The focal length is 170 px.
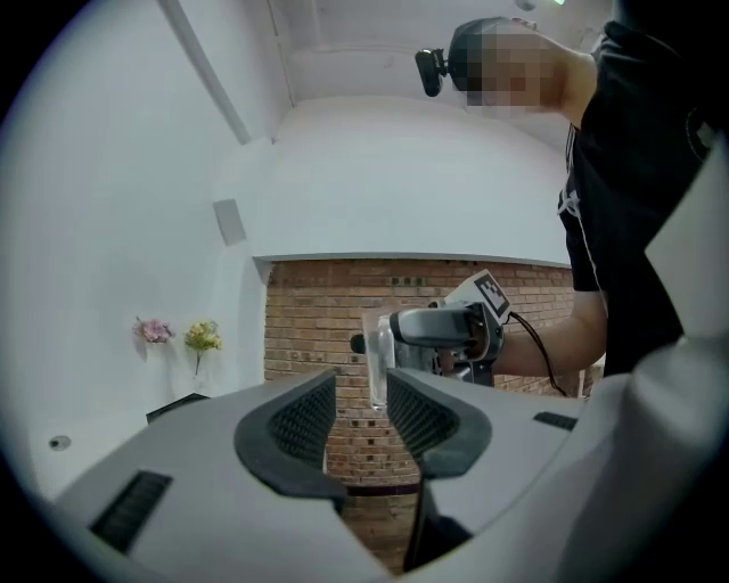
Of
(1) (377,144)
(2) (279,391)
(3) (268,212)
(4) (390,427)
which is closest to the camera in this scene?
(2) (279,391)

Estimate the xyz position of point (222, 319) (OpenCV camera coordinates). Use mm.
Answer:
(-671, 138, 678)

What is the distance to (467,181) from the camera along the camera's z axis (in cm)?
87.9

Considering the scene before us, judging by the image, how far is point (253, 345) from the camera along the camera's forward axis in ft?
2.535

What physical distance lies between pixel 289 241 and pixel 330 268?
0.257m

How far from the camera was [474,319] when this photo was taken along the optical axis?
162mm

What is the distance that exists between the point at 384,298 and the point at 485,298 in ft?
2.401

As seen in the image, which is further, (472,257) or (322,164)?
(322,164)

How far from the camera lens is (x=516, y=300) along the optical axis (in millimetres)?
884

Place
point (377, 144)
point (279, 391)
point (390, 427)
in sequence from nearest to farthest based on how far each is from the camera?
1. point (279, 391)
2. point (390, 427)
3. point (377, 144)

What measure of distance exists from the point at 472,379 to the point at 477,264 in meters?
0.988

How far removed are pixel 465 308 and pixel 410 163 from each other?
3.602ft

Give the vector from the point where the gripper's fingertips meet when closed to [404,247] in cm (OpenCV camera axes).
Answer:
(18.8, -25.9, 69.1)

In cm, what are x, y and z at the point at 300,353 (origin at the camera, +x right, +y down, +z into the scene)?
(-33.5, 33.3, 84.4)

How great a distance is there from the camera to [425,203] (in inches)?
33.22

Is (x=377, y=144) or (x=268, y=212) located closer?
(x=268, y=212)

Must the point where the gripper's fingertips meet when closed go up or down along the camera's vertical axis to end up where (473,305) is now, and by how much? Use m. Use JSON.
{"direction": "up", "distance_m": 0.037}

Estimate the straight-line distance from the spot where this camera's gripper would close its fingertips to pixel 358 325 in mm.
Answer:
776

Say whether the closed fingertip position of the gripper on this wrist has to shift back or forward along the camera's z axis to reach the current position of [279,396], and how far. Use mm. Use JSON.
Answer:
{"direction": "back", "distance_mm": 38}

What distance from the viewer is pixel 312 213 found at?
0.834m

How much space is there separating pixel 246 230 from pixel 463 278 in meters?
1.196

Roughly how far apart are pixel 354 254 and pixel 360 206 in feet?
0.858

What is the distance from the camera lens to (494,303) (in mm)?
173

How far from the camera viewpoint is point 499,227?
825 mm

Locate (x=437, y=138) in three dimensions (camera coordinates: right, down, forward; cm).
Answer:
(53.9, -111.3, 95.6)

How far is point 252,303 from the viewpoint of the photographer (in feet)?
2.609

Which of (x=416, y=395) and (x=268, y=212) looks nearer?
(x=416, y=395)
